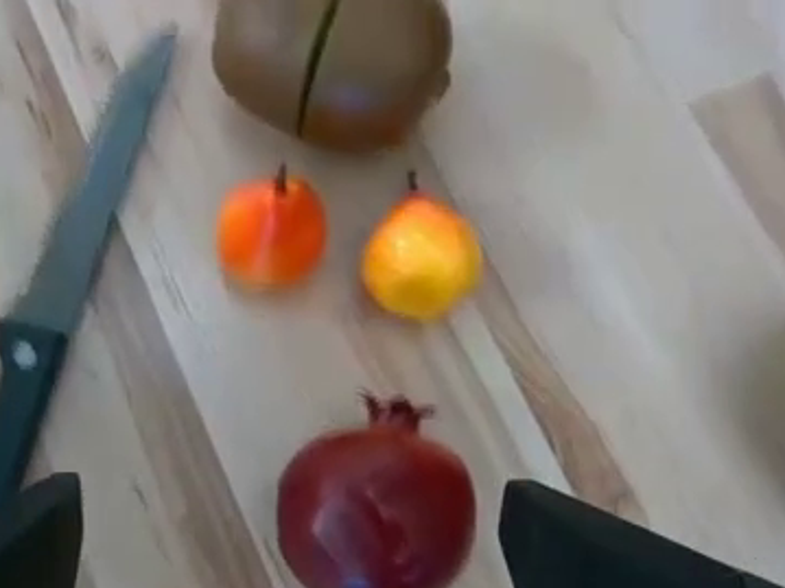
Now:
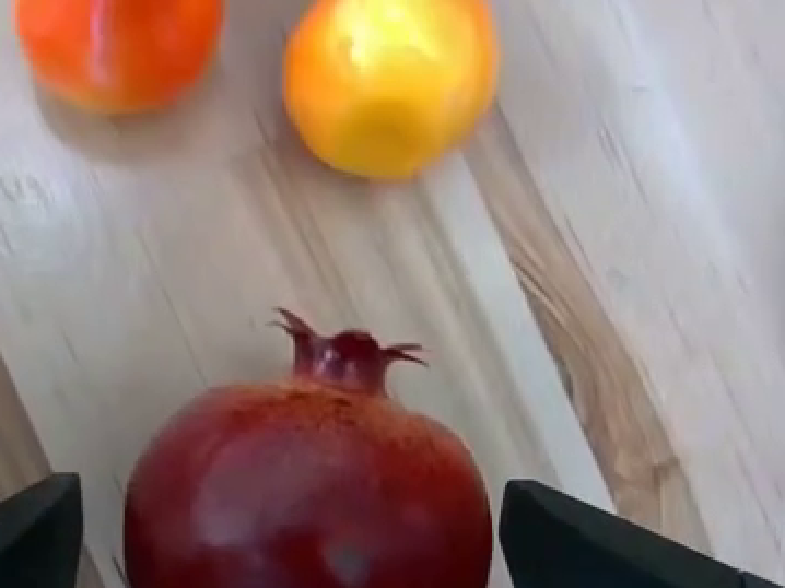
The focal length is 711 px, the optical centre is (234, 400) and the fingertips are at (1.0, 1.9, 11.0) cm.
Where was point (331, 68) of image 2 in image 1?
[385, 261]
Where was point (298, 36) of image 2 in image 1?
[367, 246]
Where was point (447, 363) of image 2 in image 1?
[468, 426]
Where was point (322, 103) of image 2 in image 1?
[381, 279]
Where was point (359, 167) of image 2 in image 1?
[405, 311]
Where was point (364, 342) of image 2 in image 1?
[403, 402]
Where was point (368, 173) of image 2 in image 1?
[412, 315]
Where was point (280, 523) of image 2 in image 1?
[359, 493]
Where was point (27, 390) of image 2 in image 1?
[216, 439]
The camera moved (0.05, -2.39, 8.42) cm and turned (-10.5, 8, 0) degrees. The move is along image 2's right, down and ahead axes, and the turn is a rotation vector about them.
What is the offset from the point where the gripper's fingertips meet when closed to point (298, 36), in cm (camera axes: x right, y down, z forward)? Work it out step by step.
Same point in image 1: (367, 246)
Lens distortion: small
Without the rotation = (367, 246) rotated by (10.5, -8, 0) degrees = (271, 106)
Shift in y = 106 − 36 = 70 px
Pixels from centre = 106 − 400 = -294 px
Depth = (focal length × move down − pixels from centre × move ahead) ÷ shift = (711 × (-2.39) − (-294) × 8.42) ÷ 70 = (-1699.29 − (-2475.48)) ÷ 70 = 776.19 ÷ 70 = 11.1 cm
Right of the camera = (x − centre x) × depth ÷ focal length = (298 − 234) × 11.1 ÷ 711 = 1.0 cm
Down from the camera = (y − centre y) × depth ÷ focal length = (36 − 400) × 11.1 ÷ 711 = -5.7 cm
Offset = (right, down, depth) − fingertips = (1.0, -5.7, 11.1) − (1.0, 1.9, 11.0) = (0.0, -7.6, 0.1) cm
Between the fingers? no
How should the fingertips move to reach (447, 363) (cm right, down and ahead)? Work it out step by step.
Same point in image 1: (468, 426)
Lens distortion: small
Without the rotation = (468, 426) rotated by (10.5, -8, 0) degrees = (364, 296)
Shift in x = 364 − 447 = -83 px
Pixels from centre = 364 − 234 = 130 px
Depth = (focal length × move right − pixels from centre × move ahead) ÷ shift = (711 × 0.05 − 130 × 8.42) ÷ (-83) = (35.55 − 1094.6) ÷ (-83) = -1059.05 ÷ (-83) = 12.8 cm
Right of the camera = (x − centre x) × depth ÷ focal length = (447 − 234) × 12.8 ÷ 711 = 3.8 cm
Down from the camera = (y − centre y) × depth ÷ focal length = (363 − 400) × 12.8 ÷ 711 = -0.7 cm
Offset = (right, down, depth) − fingertips = (3.8, -0.7, 12.8) − (1.0, 1.9, 11.0) = (2.8, -2.6, 1.8) cm
Between the fingers? no
